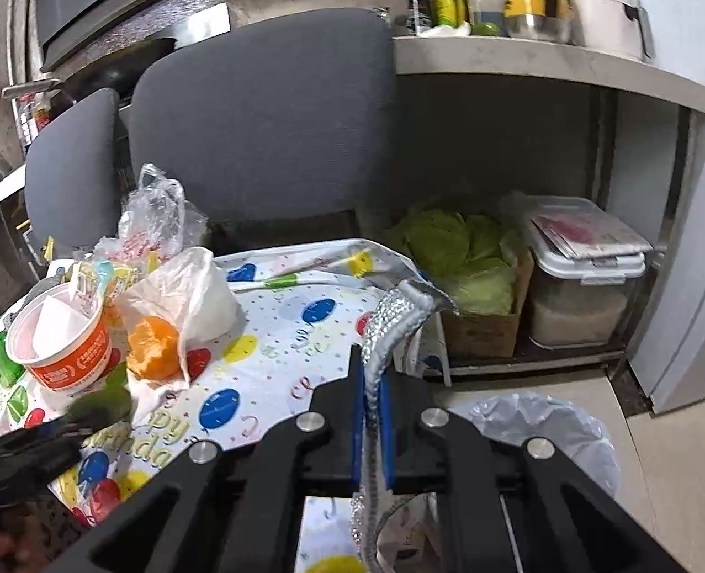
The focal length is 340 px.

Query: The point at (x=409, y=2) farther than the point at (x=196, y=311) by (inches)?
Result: ~11.1 inches.
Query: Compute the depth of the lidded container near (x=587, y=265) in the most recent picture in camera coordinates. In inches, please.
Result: ~21.3 inches.
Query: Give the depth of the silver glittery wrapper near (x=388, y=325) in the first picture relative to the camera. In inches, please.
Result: ~4.2 inches.
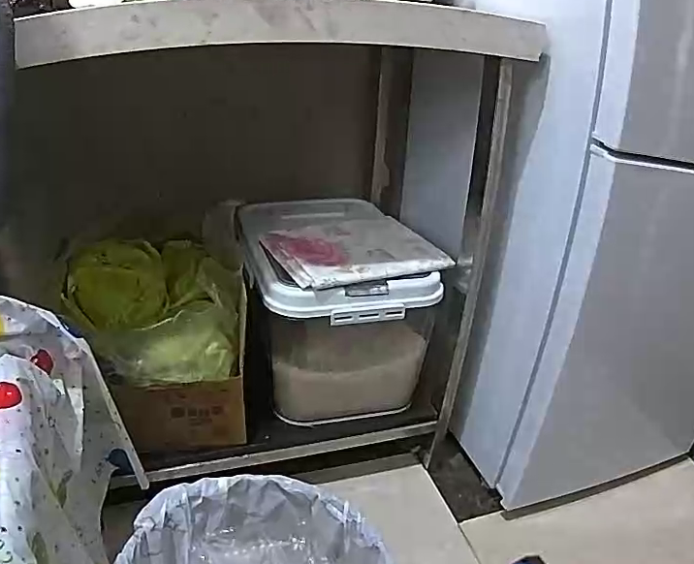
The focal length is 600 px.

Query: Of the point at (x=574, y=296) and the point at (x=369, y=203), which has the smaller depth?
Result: The point at (x=574, y=296).
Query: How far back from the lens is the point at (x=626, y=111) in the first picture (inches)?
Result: ~22.9 inches.
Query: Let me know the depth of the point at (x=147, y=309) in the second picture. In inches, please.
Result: ~33.9 inches.
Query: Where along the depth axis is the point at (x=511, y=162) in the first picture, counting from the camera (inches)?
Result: ~31.8 inches.
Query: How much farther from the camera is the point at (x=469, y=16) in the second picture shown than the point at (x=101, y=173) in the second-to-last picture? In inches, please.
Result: 9.3 inches.
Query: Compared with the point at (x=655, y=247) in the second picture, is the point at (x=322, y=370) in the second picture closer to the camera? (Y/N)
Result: N.
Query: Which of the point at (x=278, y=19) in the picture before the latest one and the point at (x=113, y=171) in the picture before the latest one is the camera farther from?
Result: The point at (x=113, y=171) in the picture before the latest one.
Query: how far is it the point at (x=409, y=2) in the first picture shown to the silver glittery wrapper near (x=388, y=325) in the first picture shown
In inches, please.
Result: ~32.3 inches.
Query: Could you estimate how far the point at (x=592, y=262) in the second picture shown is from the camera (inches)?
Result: ~27.7 inches.
